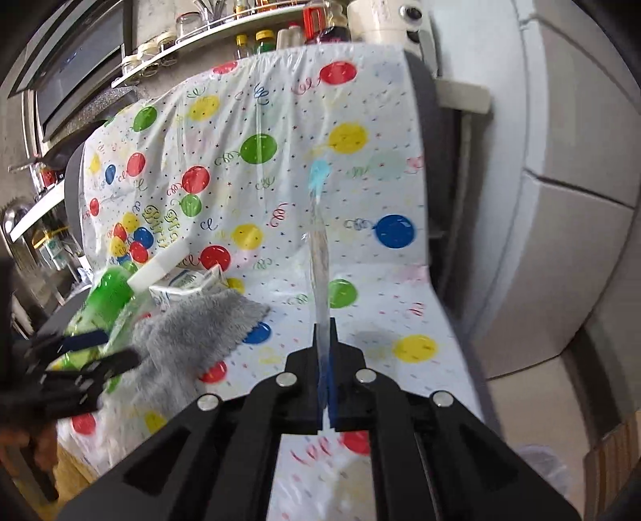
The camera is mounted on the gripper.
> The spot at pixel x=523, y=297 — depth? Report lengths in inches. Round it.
14 inches
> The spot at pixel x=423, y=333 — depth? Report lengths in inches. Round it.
10 inches
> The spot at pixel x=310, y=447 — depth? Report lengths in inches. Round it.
7 inches
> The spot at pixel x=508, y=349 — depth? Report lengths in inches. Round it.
18 inches
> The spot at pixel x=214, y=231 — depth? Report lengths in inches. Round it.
13 inches
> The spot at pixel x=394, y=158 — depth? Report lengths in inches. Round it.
11 inches
